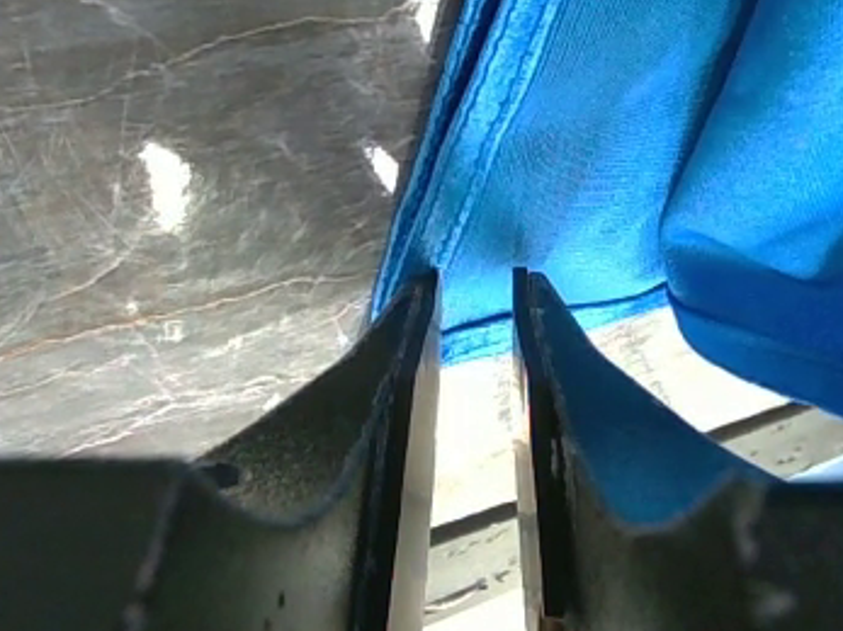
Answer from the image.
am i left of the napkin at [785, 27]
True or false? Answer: True
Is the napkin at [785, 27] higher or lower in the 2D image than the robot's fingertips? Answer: Higher
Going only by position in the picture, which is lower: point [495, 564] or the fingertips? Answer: Point [495, 564]
